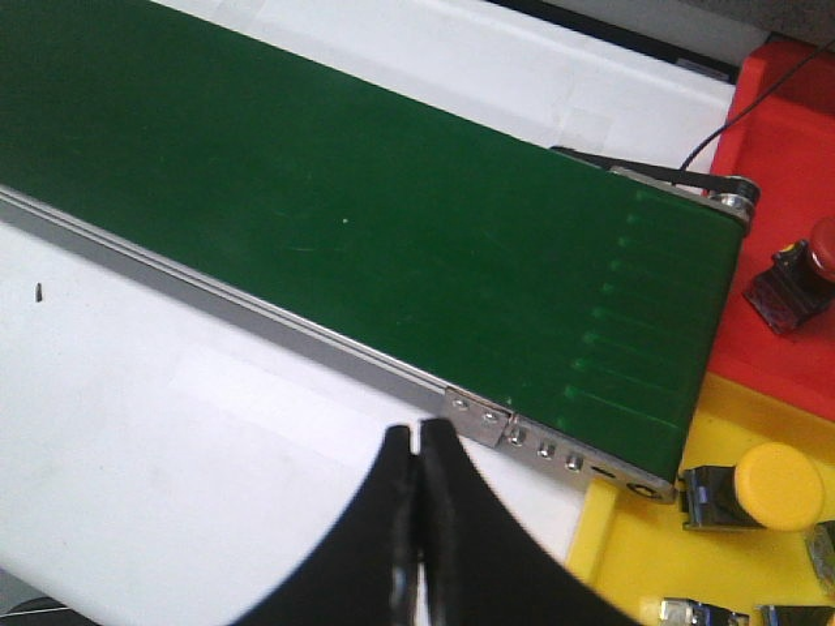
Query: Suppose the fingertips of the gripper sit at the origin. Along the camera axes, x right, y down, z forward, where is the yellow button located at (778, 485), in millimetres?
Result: (152, 48, 160)
